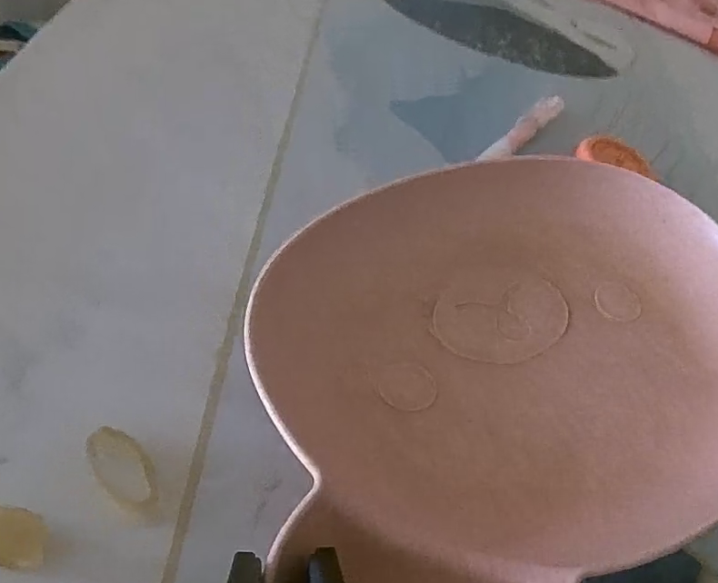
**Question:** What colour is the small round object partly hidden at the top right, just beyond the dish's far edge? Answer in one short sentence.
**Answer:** The small round object is orange.

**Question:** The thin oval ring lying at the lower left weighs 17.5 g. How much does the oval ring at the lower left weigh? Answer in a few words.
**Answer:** It weighs 17.5 g.

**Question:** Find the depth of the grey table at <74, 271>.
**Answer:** Close to 0.280 meters.

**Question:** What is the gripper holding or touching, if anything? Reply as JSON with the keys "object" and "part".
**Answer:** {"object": "dish", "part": "rim"}

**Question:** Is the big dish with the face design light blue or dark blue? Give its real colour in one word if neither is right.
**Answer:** Pink

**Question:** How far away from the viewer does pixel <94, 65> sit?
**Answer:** Estimated at 0.389 meters.

